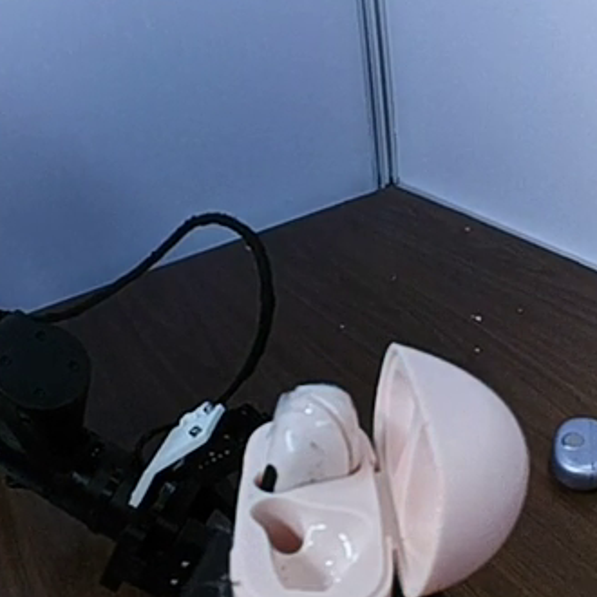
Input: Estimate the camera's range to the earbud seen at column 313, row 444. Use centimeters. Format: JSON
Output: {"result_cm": 8.5}
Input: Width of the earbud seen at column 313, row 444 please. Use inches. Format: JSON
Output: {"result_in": 0.5}
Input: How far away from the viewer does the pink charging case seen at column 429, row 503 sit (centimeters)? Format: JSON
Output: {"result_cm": 7.1}
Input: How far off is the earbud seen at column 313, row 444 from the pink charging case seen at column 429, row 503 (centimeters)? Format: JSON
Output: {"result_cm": 2.0}
